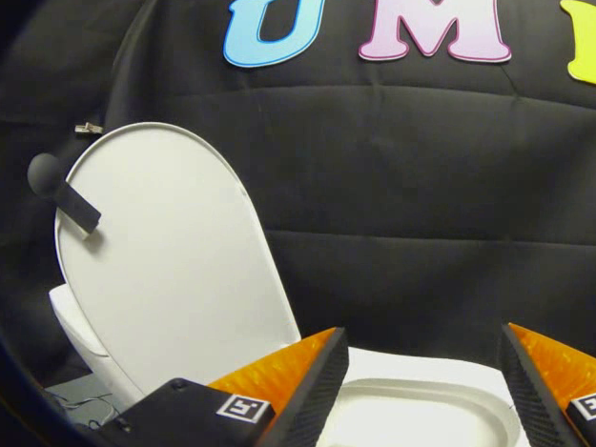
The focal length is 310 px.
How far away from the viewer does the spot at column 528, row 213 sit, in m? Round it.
0.55m

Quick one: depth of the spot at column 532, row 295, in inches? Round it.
23in

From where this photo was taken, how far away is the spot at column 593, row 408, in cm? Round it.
4cm

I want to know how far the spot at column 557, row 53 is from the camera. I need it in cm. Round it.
44cm

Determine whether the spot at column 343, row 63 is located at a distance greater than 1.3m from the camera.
No

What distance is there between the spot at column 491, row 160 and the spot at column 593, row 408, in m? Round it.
0.67m

